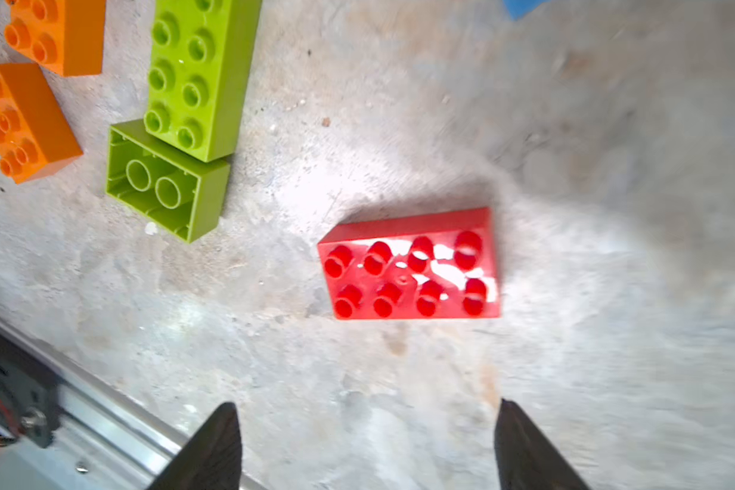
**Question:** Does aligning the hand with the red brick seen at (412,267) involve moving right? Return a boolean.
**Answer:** True

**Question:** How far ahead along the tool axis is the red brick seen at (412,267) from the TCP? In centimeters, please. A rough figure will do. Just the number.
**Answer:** 6

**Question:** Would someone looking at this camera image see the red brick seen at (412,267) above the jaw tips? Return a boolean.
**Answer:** True

